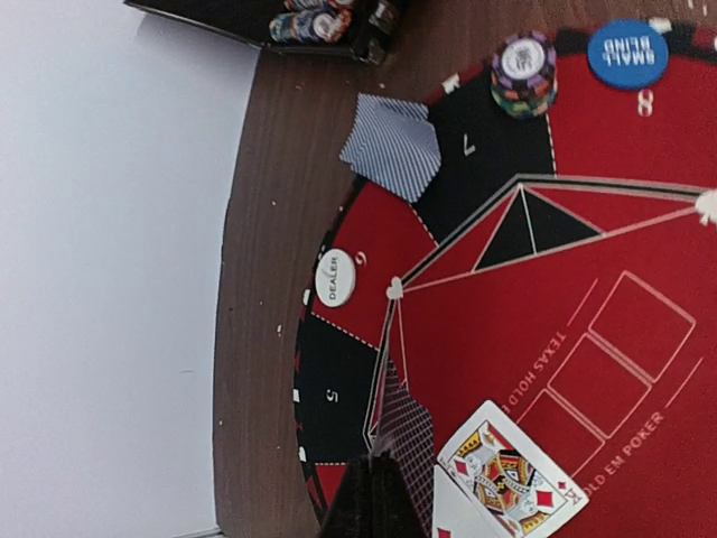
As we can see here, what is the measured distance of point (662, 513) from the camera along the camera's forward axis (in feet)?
0.402

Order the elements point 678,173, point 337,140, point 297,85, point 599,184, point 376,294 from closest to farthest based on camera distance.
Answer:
point 678,173, point 599,184, point 376,294, point 337,140, point 297,85

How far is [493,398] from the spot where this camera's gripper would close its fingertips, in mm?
131

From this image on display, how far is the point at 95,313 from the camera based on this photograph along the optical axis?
1.306 feet

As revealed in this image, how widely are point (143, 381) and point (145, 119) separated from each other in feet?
1.174

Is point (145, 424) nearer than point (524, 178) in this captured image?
No

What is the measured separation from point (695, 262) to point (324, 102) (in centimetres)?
34.5

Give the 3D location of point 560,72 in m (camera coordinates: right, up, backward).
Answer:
(0.114, 0.124, -0.182)

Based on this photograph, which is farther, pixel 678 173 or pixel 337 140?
pixel 337 140

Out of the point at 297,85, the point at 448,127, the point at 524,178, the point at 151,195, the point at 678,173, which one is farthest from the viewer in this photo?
the point at 151,195

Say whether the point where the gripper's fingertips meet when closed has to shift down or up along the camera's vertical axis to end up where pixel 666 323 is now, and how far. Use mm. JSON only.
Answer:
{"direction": "up", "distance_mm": 32}

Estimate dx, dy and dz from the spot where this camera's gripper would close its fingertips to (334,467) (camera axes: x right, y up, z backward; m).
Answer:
(-0.031, -0.108, -0.201)

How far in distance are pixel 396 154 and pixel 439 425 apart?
0.631 ft

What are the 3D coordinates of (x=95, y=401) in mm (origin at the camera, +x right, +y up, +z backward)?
(-368, -163, -397)

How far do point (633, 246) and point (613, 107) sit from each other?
3.04 inches

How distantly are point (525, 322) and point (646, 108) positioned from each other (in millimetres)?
136

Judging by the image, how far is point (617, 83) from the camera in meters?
0.156

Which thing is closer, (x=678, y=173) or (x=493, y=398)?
(x=678, y=173)

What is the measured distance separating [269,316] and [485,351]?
9.88 inches

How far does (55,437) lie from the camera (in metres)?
0.354

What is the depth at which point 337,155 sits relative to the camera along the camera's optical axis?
1.081 ft

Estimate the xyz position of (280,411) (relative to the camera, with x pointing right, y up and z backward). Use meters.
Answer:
(-0.091, -0.134, -0.362)

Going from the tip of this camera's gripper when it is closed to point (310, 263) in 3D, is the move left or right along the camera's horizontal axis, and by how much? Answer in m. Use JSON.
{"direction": "left", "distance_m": 0.055}

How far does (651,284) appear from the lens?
147 mm

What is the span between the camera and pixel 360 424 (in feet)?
0.912

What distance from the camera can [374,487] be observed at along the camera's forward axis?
76mm

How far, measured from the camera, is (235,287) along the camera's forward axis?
1.494ft
